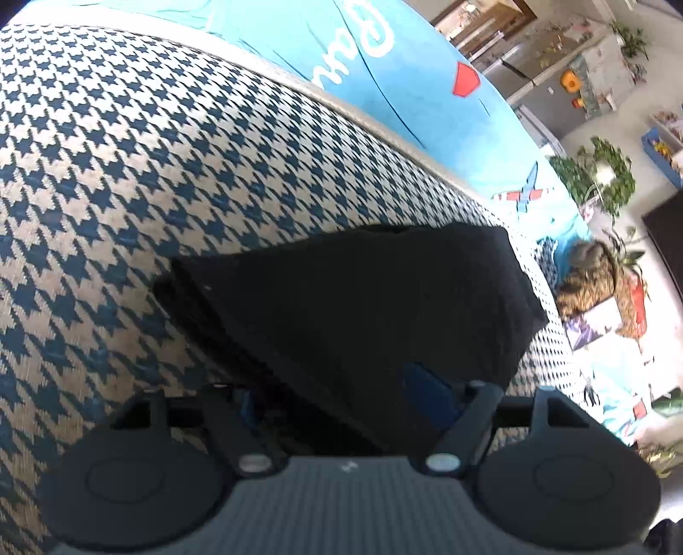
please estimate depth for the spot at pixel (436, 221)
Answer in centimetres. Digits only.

37.0

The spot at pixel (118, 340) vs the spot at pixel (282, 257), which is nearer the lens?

spot at pixel (118, 340)

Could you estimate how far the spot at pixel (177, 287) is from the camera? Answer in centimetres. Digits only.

13.2

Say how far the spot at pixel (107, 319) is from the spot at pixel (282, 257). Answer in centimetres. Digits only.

10.7

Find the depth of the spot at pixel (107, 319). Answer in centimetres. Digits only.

11.6

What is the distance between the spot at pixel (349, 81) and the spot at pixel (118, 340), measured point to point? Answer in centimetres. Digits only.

37.9

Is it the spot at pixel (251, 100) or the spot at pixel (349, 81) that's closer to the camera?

spot at pixel (251, 100)

